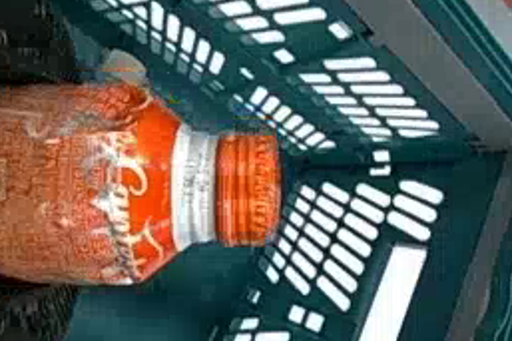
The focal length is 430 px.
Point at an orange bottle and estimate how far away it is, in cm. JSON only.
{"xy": [54, 184], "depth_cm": 13.2}
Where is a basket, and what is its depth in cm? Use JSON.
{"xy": [321, 42], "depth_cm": 25.2}
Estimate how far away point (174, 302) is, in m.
0.383
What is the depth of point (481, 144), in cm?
26.6
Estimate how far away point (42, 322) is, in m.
0.153
